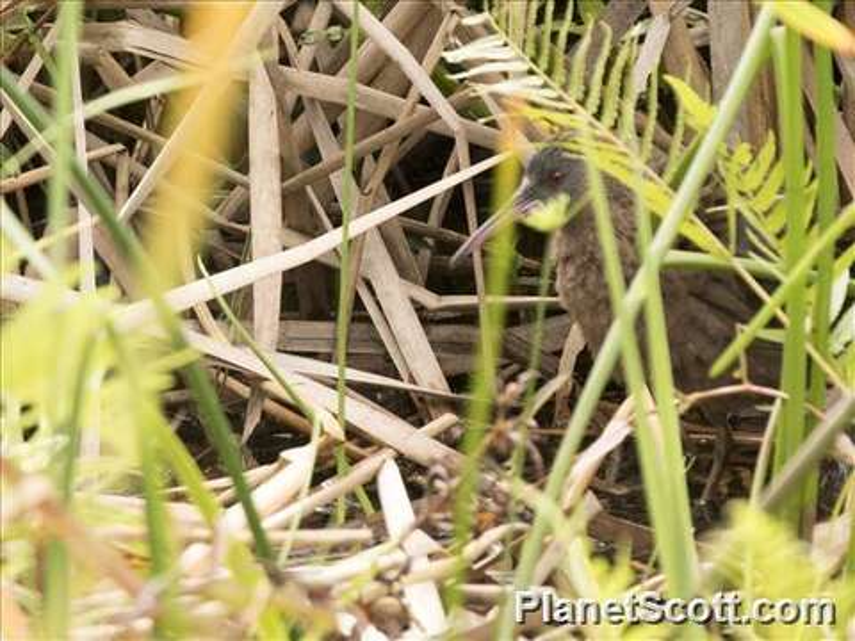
**Question:** Estimate the green leaf at pixel 692,104's real width, not how big it looks in the image.
**Answer:** Around 0.01m across.

**Question:** I'd like the distance from the camera to the tall green reed at pixel 793,251.
**Answer:** Estimated at 1.62m.

**Question:** Test: the tall green reed at pixel 793,251 width greater than 0.02m? True or false?
**Answer:** False.

